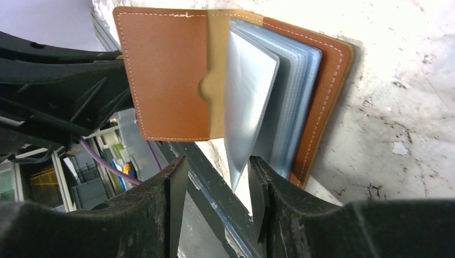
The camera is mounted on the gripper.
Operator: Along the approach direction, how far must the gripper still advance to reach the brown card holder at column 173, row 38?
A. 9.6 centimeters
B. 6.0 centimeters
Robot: B.
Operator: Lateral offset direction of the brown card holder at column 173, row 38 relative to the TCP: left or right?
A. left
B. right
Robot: A.
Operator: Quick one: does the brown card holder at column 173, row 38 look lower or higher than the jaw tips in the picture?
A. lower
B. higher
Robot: B.
